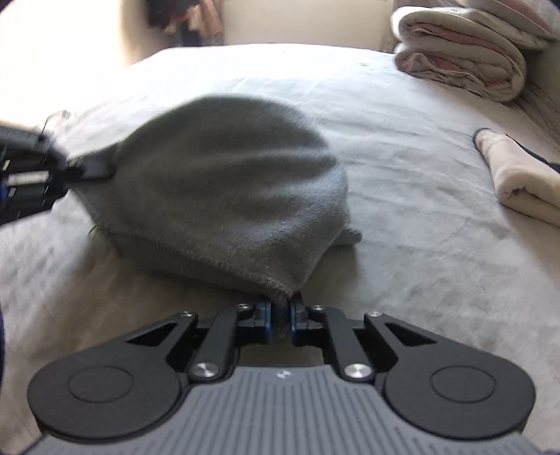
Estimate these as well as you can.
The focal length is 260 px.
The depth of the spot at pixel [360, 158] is 28.5 cm.
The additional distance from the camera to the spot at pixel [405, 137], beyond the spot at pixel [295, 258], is 20.0 cm.
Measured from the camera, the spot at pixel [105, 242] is 20.4 cm away.
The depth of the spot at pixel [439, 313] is 15.2 cm.
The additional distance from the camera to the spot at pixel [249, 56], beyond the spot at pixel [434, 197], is 59.0 cm.
